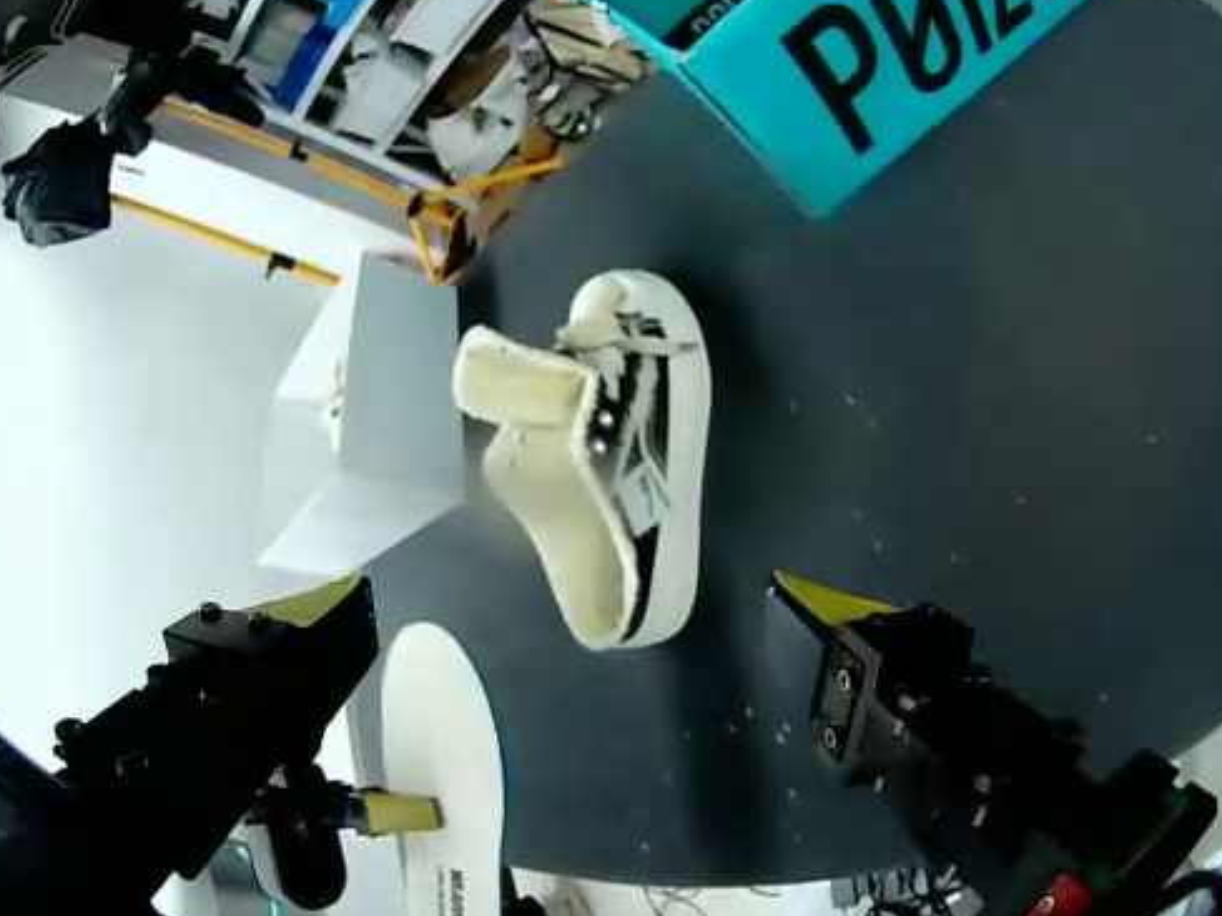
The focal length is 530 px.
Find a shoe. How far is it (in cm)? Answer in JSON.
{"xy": [621, 473], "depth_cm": 29.1}
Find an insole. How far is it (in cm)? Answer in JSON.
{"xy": [450, 821], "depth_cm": 21.6}
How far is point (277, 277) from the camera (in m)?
1.923
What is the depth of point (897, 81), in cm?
21.9
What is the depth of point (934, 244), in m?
0.242
